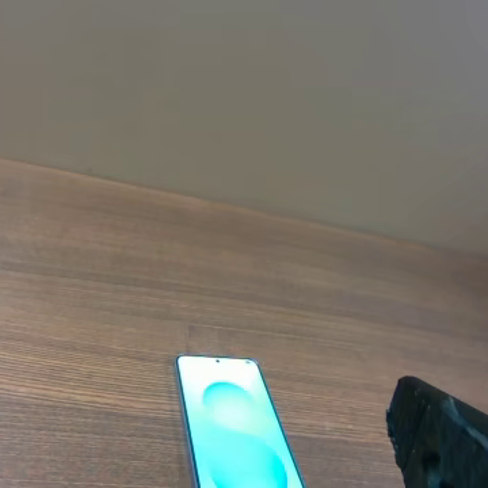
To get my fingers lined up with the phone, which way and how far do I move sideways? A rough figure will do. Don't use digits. right by four centimetres
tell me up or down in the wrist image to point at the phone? down
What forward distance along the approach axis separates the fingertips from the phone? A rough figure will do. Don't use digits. thirteen centimetres
